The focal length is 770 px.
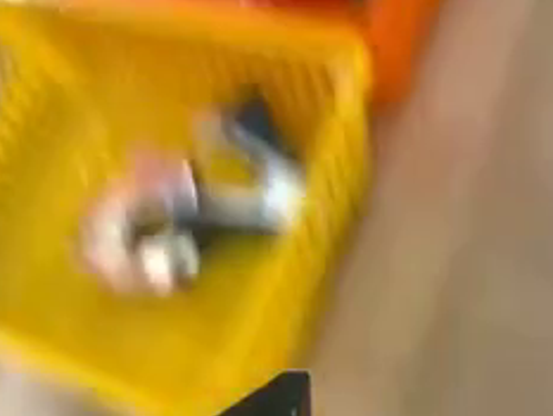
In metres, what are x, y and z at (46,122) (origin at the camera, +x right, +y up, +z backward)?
(-0.083, 0.030, -0.307)

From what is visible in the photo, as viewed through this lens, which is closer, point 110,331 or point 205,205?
point 205,205

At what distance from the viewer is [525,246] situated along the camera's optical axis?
23.5cm

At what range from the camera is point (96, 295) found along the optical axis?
0.929ft

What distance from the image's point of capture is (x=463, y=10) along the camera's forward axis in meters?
0.282

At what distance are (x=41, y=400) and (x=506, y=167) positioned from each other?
0.180 meters

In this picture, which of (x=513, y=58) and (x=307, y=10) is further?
(x=307, y=10)

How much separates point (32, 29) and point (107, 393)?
14.6cm

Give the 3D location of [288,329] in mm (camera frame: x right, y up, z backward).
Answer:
(4, -35, -225)

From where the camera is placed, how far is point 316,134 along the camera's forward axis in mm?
260

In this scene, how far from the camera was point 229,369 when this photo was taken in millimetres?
196

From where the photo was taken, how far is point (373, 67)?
0.246m

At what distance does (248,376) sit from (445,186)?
9.6 cm

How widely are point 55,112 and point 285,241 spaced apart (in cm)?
14.2

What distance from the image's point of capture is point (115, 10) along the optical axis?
0.860 feet

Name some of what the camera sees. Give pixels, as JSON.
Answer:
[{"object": "yellow basket", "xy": [93, 188]}]

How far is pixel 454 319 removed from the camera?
23.3cm

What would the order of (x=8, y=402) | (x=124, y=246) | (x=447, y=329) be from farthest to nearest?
(x=8, y=402), (x=124, y=246), (x=447, y=329)
